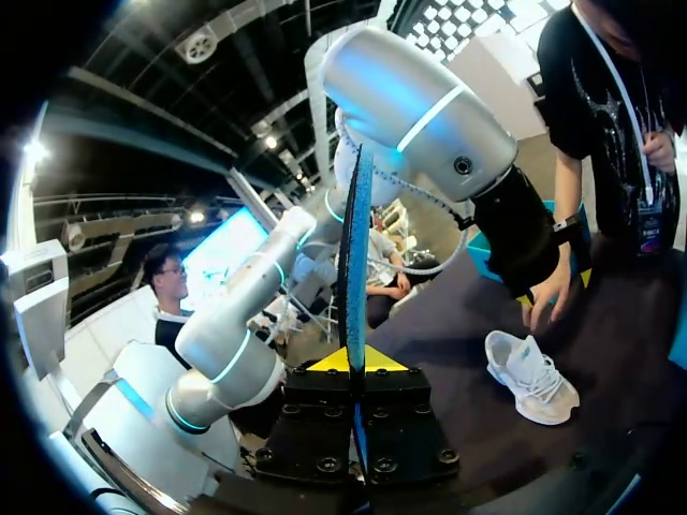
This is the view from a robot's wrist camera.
Query: Is the camera closer to the spot at pixel (424, 370) than to the spot at pixel (485, 195)? Write 1 for yes and 0 for no.
Result: 0
Query: Is the camera closer to the spot at pixel (307, 300) than to the spot at pixel (397, 332)? Write 1 for yes and 0 for no.
Result: 0
Query: Is the camera closer to the spot at pixel (190, 256) than to the spot at pixel (503, 171)? Write 1 for yes and 0 for no.
Result: 0
Query: Please determine how far apart the spot at pixel (503, 171) and the spot at pixel (424, 370) are.
Result: 0.630 m.
Query: How far is the spot at pixel (380, 254) from me, looking through this camera?
Result: 1.911 m.
Query: I'd like to know the distance between the spot at pixel (380, 254) and the spot at pixel (190, 256).
Result: 1.622 m.
